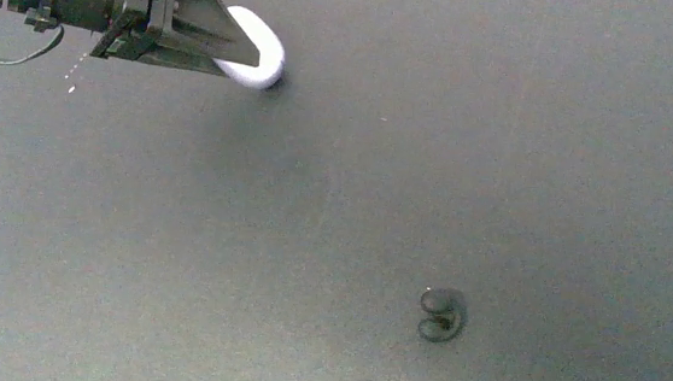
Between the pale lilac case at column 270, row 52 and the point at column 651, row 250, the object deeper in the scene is the pale lilac case at column 270, row 52.
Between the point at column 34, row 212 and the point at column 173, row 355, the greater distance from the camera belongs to the point at column 34, row 212.
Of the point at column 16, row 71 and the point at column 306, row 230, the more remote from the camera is the point at column 16, row 71.
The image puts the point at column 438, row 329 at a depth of 28.1 cm.
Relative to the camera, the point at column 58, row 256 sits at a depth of 36.4 cm.
